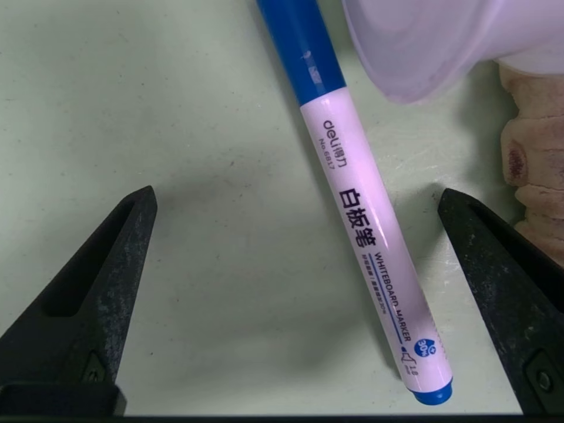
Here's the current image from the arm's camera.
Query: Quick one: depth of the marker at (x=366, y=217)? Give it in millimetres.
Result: 116 mm
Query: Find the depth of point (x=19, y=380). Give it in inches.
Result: 2.3 in
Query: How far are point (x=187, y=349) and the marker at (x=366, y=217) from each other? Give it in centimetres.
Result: 8.0 cm
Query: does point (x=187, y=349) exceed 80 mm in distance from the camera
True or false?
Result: true
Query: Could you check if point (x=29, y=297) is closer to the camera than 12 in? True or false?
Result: true
